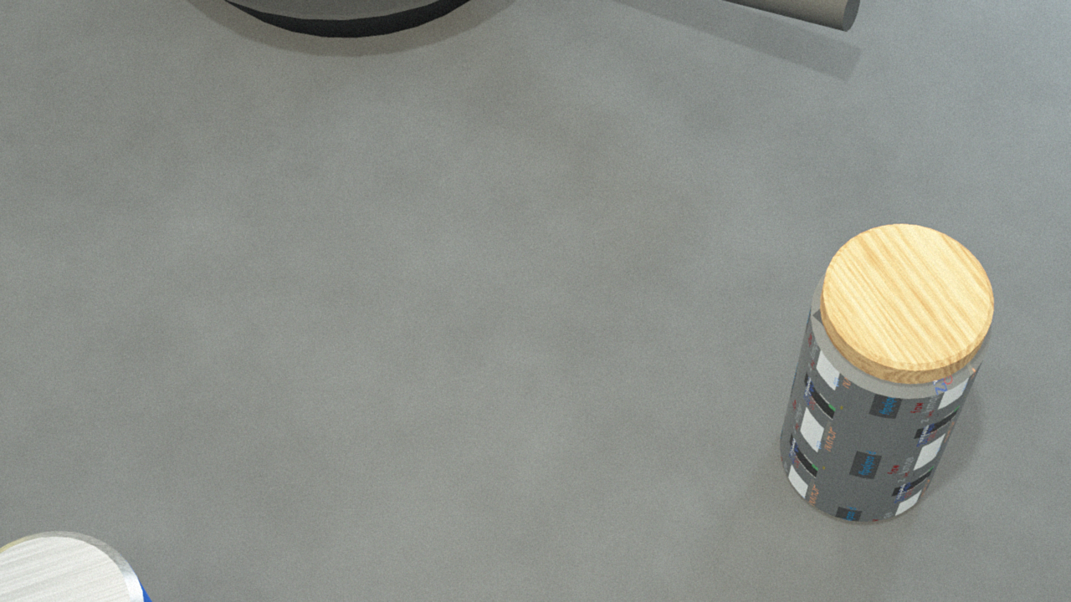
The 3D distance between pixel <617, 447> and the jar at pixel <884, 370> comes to 17.5cm.
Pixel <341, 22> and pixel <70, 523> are 27.9cm apart.
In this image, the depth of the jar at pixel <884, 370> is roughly 66.2cm.
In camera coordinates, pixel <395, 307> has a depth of 84.3cm.
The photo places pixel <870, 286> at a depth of 67.3cm.
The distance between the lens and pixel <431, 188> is 87.7cm.
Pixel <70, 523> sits 79.2cm from the camera.
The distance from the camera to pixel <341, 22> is 87.9cm.
